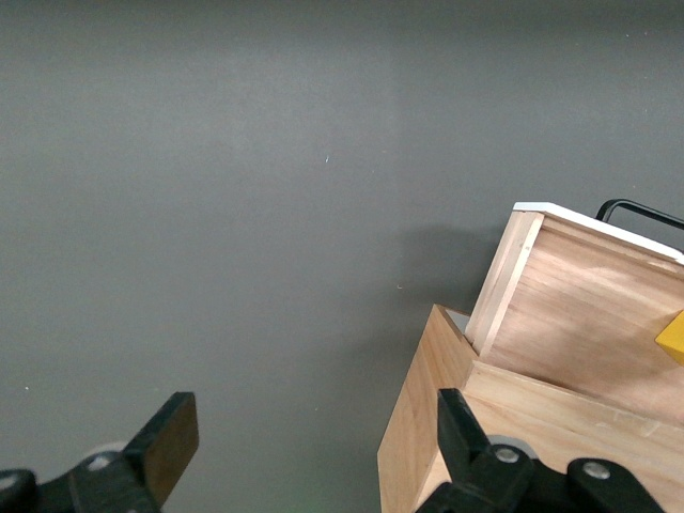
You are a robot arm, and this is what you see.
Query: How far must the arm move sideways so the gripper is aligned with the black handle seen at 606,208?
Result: 28.7cm to the right
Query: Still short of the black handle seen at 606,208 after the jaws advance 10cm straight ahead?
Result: yes
